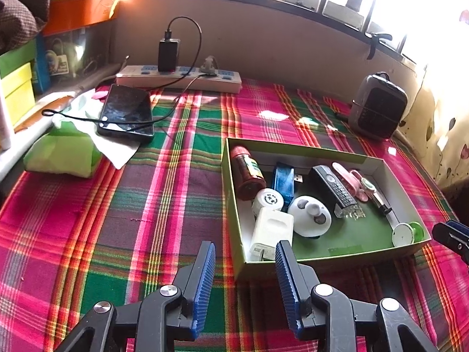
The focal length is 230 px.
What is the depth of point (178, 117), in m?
0.317
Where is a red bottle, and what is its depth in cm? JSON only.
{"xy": [250, 174], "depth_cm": 20.7}
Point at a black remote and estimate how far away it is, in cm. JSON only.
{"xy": [334, 185], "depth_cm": 23.8}
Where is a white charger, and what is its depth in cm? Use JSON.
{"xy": [271, 233], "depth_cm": 18.0}
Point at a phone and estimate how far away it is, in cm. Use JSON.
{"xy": [127, 116], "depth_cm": 25.9}
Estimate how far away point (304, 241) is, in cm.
20.6
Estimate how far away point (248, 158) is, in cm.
22.4
